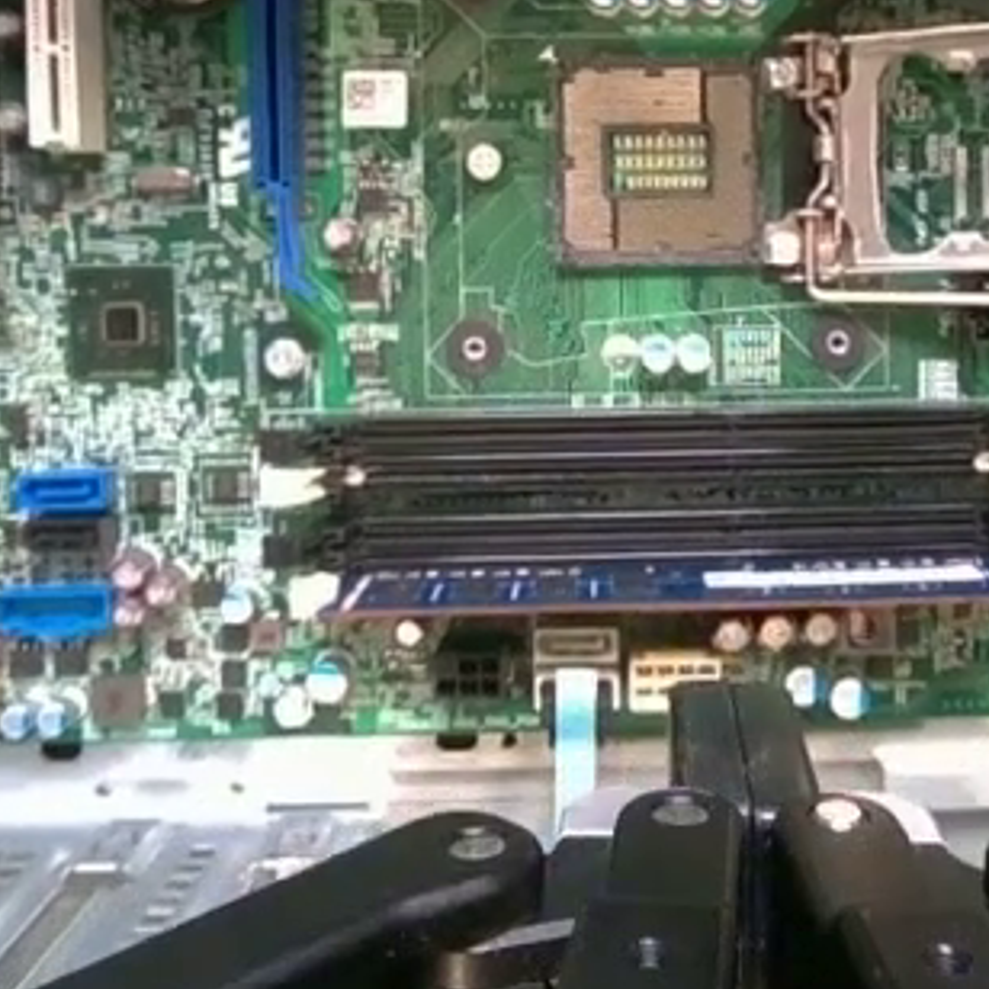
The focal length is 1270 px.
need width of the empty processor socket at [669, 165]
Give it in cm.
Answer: Maybe 3.9 cm.
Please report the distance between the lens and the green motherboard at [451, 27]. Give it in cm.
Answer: Looks like 26.0 cm.
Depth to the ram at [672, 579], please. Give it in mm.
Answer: The ram at [672, 579] sits about 250 mm away.
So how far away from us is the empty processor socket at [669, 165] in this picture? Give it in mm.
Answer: 261 mm.
